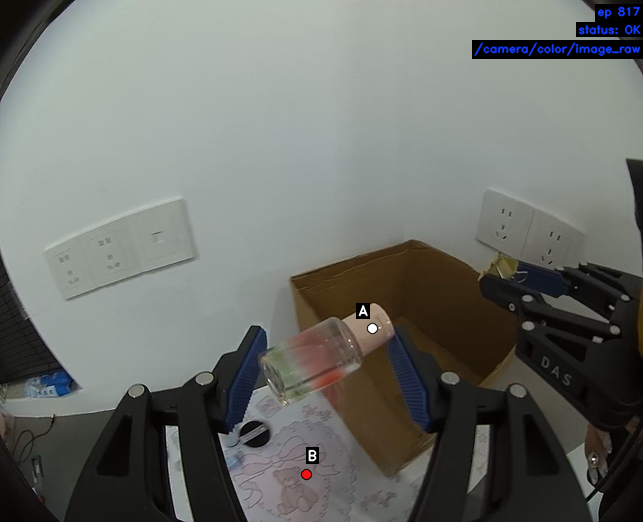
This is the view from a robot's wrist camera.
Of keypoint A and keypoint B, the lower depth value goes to keypoint A.
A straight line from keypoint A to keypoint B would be fourteen inches long.
